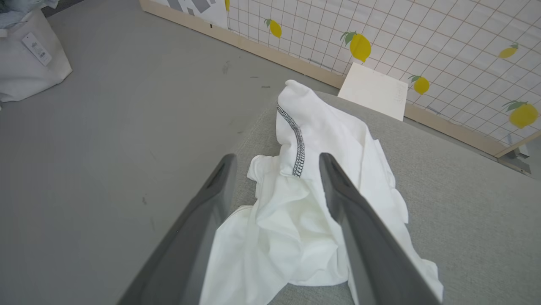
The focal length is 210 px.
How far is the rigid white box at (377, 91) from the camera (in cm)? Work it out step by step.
True size ≈ 21.7 cm
Endpoints: (345, 79), (405, 102)
Size in pixels = √((405 − 345)² + (102 − 79)²) = 64 px
Distance from the camera = focal length × true size / size in pixels = 210 × 21.7 / 64 = 71.2 cm
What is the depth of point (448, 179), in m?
0.28
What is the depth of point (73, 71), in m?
0.85
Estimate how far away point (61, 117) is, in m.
0.73
